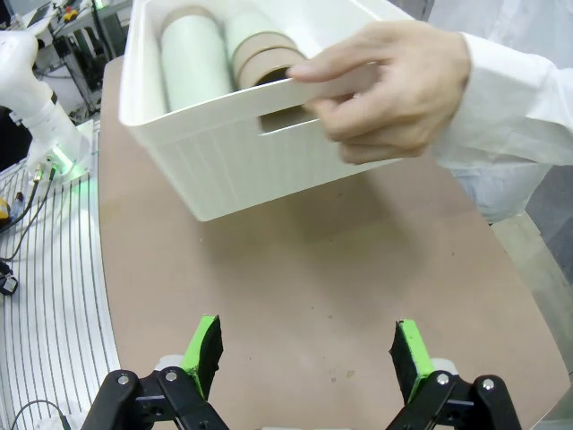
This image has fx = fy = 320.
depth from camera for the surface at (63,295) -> Roughly 22.8 in.
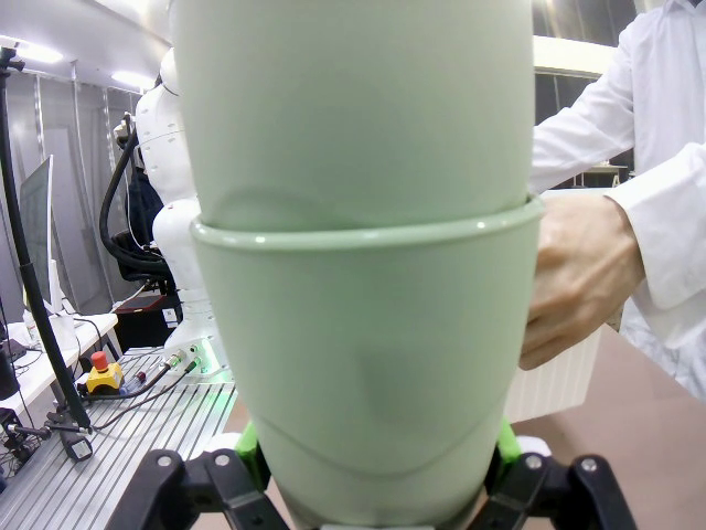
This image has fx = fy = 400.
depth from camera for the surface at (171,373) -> Roughly 32.8 in.
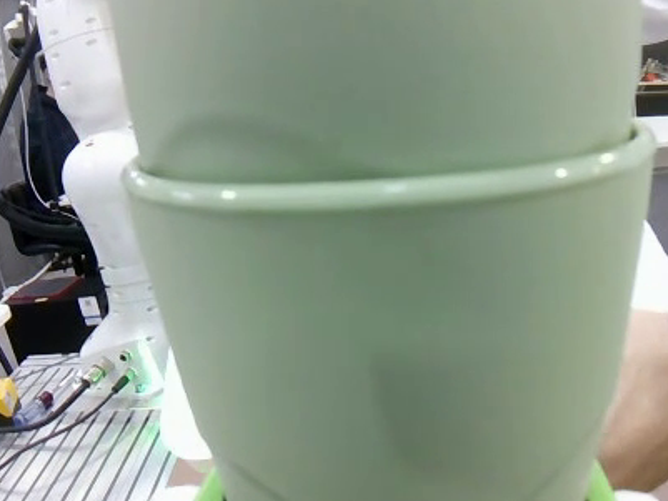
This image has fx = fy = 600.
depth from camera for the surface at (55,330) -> Roughly 87.6 in.
